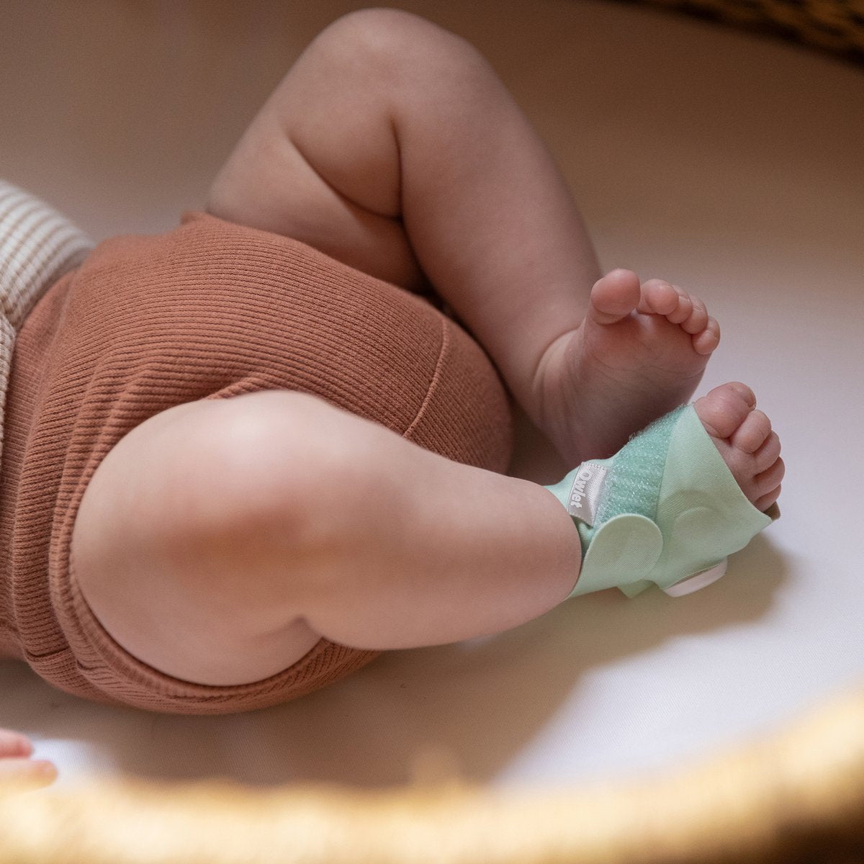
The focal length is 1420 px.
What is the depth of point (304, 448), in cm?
43.6
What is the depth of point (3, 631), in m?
0.514
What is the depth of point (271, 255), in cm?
52.3
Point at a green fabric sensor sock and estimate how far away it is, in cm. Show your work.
Location: (658, 510)
Opposite edges: (582, 540), (736, 483)
Size in pixels = sqrt((736 - 582)^2 + (540 - 483)^2) = 164 px
Physical size: about 5.8 cm
Depth = focal length * physical size / size in pixels = 1420 * 5.8 / 164 = 50.2 cm
